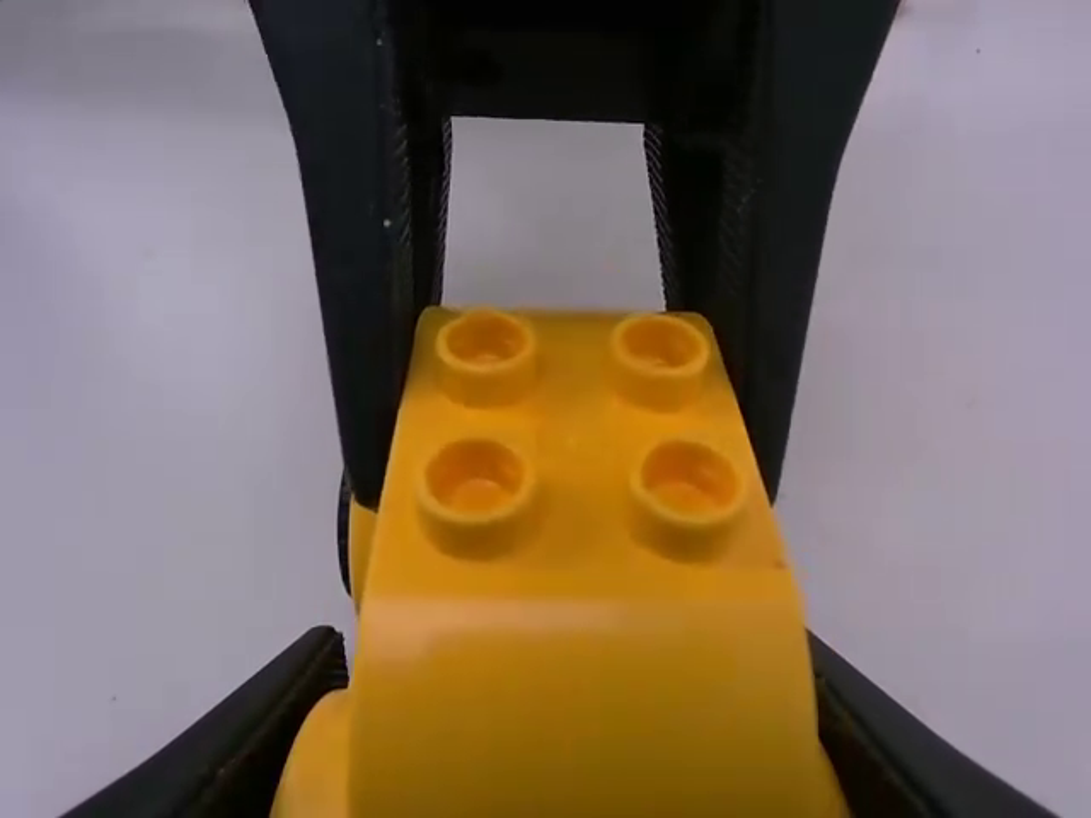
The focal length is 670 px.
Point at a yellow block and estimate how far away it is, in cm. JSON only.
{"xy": [582, 646], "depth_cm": 4.9}
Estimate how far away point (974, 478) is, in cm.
13.5
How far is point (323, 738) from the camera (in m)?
0.063
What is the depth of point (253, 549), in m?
0.119
